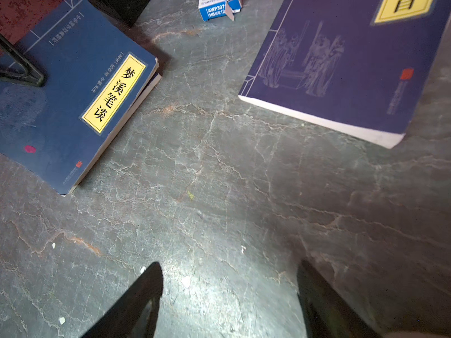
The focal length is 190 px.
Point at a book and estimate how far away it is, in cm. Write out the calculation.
Location: (339, 72)
Edges: (272, 25), (427, 76)
Apparent size = sqrt((427 - 272)**2 + (76 - 25)**2) = 163 px
Physical size ~ 13.5 cm
Distance from the camera = focal length * physical size / apparent size = 190 * 13.5 / 163 = 15.7 cm
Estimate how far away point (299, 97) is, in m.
0.162
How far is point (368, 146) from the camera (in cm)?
14.6
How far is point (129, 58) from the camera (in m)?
0.230
